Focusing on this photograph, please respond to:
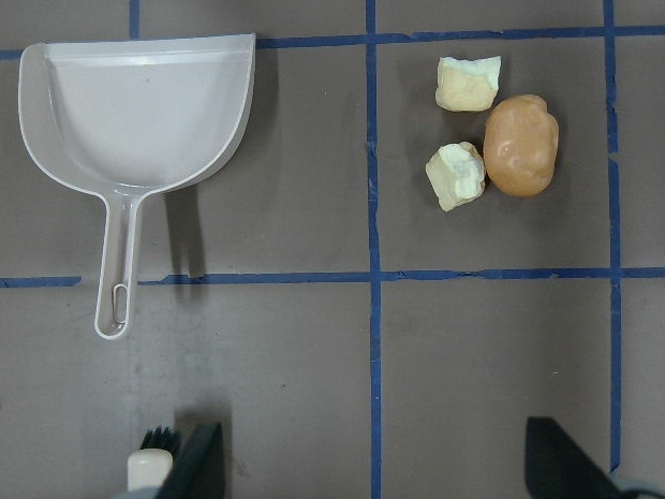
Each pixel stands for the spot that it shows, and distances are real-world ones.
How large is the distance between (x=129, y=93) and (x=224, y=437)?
36.3 centimetres

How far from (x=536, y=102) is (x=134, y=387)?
1.576 feet

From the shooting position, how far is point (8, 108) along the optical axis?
0.517 m

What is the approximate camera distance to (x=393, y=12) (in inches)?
19.59

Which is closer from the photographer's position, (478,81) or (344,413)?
(478,81)

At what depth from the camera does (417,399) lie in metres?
0.496

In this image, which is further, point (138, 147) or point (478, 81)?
point (138, 147)

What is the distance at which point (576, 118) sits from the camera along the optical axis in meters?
0.489

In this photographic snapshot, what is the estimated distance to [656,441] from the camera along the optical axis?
48.5cm

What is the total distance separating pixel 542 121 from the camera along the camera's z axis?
1.447ft

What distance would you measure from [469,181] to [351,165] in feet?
0.385

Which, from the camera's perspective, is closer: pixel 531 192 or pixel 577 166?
pixel 531 192

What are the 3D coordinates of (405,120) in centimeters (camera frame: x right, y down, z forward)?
(7.4, -12.9, 49.7)

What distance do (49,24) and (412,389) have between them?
0.529 meters

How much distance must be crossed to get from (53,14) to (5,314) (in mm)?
316

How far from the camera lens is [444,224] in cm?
49.6

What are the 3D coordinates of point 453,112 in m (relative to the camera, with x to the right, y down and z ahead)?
(0.121, -0.138, 0.495)

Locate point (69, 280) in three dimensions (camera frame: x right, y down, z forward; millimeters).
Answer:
(-271, 32, 513)

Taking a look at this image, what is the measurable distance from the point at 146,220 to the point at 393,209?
25.2 cm

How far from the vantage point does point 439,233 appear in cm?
49.6

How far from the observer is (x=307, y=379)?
19.75 inches
